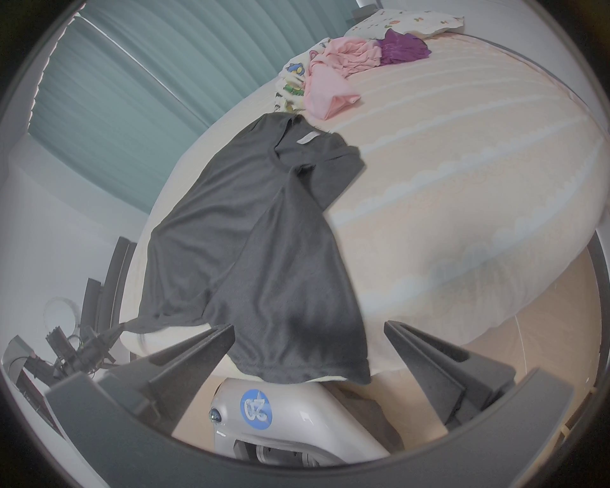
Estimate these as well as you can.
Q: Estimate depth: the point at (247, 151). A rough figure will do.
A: It's 30 centimeters away.
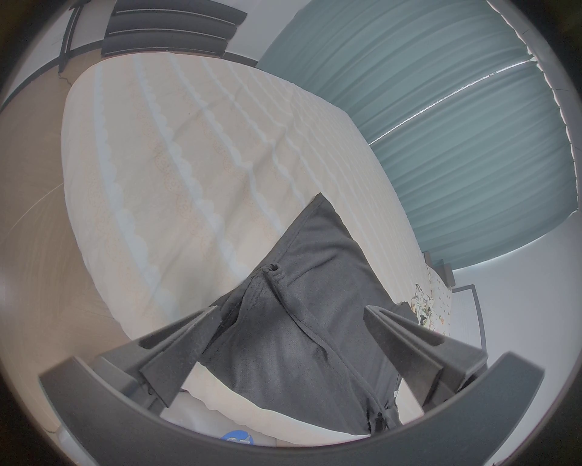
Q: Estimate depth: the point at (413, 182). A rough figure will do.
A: It's 121 centimeters away.
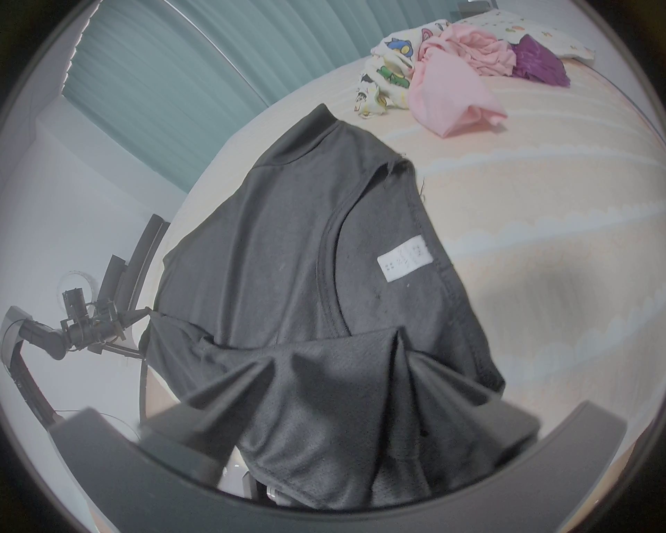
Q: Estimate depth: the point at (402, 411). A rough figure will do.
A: It's 7 centimeters away.
